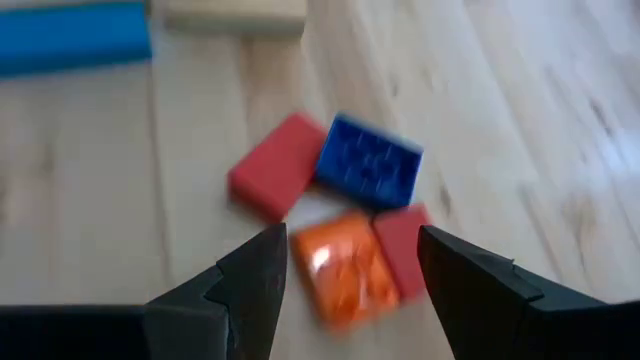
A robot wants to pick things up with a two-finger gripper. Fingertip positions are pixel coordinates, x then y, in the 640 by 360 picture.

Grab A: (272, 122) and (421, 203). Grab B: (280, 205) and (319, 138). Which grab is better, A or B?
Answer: A

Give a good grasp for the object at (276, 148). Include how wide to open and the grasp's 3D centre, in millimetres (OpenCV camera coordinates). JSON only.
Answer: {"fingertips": [[258, 242], [335, 111]], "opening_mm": 82, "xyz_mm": [-12, -6, 164]}

